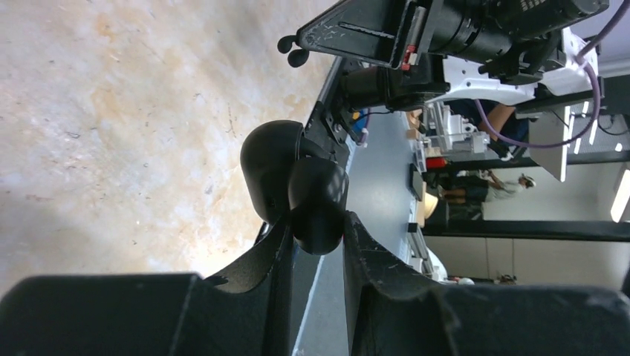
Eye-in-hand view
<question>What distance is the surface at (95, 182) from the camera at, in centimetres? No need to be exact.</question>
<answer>Roughly 19 centimetres.</answer>
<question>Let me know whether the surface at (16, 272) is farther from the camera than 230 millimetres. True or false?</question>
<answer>False.</answer>
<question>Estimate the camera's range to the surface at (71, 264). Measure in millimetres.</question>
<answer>Roughly 179 millimetres.</answer>
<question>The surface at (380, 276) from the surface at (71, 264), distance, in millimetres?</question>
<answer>Roughly 185 millimetres.</answer>
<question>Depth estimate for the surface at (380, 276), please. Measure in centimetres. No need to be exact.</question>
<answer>Roughly 8 centimetres.</answer>
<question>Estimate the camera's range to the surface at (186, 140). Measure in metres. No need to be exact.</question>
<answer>Roughly 0.25 metres.</answer>
